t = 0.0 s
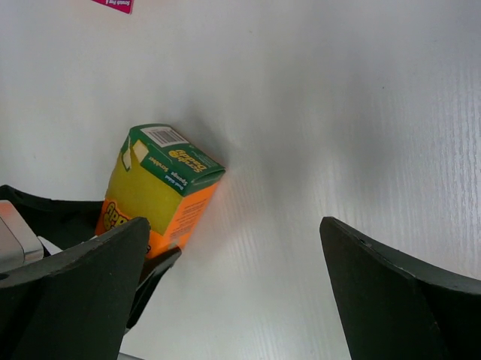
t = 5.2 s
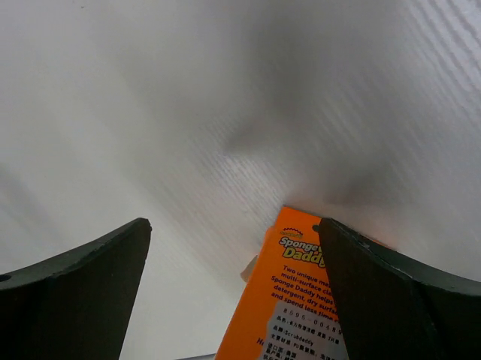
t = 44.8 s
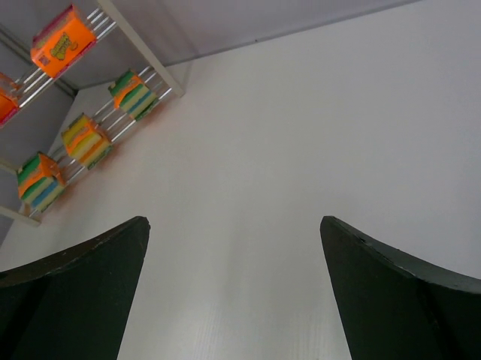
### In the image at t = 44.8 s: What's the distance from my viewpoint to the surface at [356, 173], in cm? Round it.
41

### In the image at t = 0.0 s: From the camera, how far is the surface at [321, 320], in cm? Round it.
24

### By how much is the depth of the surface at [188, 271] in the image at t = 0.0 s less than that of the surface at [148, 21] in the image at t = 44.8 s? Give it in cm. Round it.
37

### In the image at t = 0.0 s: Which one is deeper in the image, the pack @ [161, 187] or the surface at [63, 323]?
pack @ [161, 187]

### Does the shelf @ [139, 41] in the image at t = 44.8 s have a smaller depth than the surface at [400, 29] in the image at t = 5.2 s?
No.

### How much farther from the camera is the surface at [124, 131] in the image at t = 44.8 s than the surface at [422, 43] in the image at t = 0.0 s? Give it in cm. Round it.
47

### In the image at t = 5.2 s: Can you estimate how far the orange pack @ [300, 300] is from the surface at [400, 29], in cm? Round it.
12

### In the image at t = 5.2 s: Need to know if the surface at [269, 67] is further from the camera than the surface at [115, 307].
Yes.

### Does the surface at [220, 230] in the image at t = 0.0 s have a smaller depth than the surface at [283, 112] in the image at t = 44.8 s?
Yes.

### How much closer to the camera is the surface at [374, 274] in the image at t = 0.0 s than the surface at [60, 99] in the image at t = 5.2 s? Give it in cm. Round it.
11

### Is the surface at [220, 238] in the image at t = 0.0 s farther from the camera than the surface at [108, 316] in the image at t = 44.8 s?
Yes.

